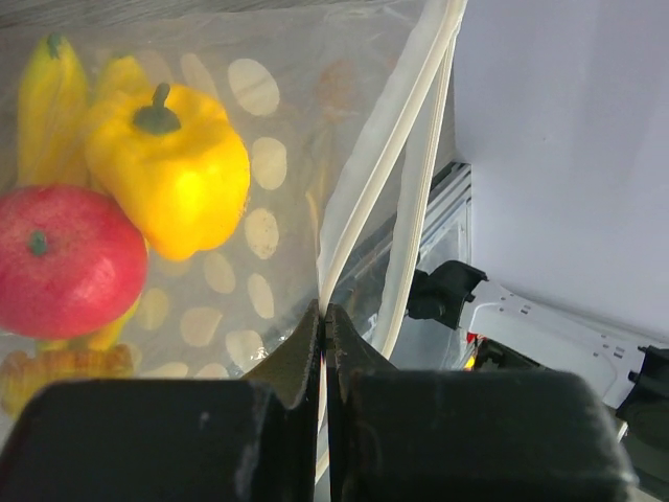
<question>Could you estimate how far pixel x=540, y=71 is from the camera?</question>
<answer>Along the camera's viewing axis, pixel x=540, y=71 is 24 inches out.</answer>
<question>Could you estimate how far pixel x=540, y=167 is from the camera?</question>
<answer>Along the camera's viewing axis, pixel x=540, y=167 is 27 inches out.</answer>
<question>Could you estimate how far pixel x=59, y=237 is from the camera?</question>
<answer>Along the camera's viewing axis, pixel x=59, y=237 is 8 inches out.</answer>
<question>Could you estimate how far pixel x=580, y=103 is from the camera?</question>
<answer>Along the camera's viewing axis, pixel x=580, y=103 is 24 inches out.</answer>
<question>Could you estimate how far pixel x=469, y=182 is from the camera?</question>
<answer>Along the camera's viewing axis, pixel x=469, y=182 is 32 inches out.</answer>
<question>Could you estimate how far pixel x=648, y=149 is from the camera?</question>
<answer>Along the camera's viewing axis, pixel x=648, y=149 is 23 inches out.</answer>
